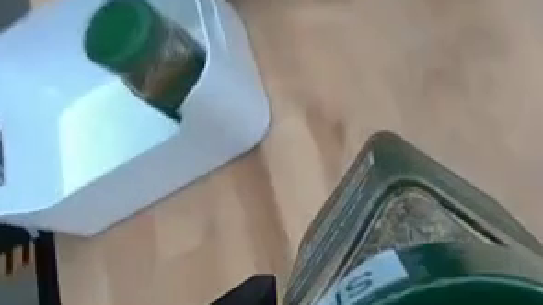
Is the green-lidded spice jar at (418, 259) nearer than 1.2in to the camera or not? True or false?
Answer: false
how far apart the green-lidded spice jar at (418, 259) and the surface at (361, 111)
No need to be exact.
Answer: 12in
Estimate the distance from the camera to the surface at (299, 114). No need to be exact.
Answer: 16in
